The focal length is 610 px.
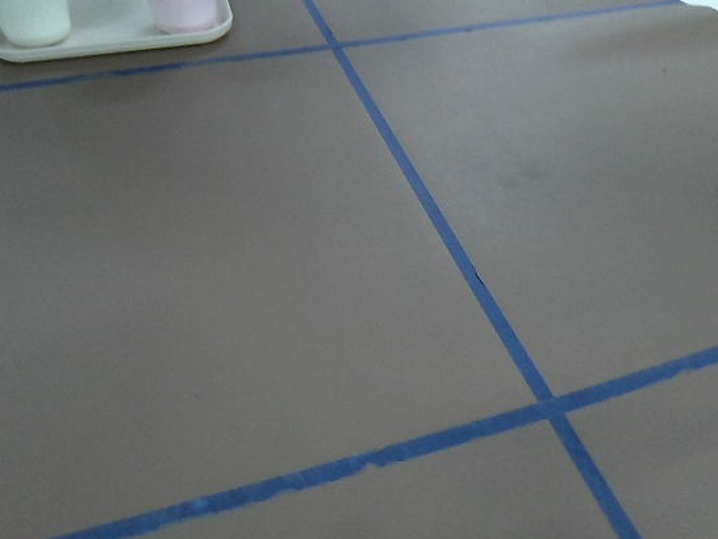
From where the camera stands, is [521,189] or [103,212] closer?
[103,212]

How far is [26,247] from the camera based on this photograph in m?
0.386

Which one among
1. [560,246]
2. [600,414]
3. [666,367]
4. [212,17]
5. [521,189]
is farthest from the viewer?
[212,17]

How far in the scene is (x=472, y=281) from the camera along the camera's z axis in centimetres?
38.1

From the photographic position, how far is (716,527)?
28.4cm

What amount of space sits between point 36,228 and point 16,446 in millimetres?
159

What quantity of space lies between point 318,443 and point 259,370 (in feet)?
0.178

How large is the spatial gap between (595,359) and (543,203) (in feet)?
0.436

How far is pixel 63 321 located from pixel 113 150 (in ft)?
0.532

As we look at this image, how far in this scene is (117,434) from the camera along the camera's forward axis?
30.3 centimetres

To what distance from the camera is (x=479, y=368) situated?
1.109ft

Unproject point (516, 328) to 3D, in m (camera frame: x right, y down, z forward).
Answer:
(0.092, 0.034, 0.358)

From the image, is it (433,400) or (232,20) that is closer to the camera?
(433,400)

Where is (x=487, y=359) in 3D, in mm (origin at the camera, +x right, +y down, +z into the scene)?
(72, 51, 342)

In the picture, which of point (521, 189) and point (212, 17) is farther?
point (212, 17)

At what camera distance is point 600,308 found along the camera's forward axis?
0.371 metres

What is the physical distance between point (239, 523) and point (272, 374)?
8.1 centimetres

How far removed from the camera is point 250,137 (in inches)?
18.62

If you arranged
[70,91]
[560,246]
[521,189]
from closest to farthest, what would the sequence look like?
[560,246]
[521,189]
[70,91]

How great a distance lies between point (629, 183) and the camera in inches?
17.83

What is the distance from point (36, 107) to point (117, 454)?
0.328 m

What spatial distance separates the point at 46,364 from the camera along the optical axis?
0.328m

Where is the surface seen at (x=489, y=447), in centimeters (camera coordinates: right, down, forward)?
(6.6, 9.0, 30.7)
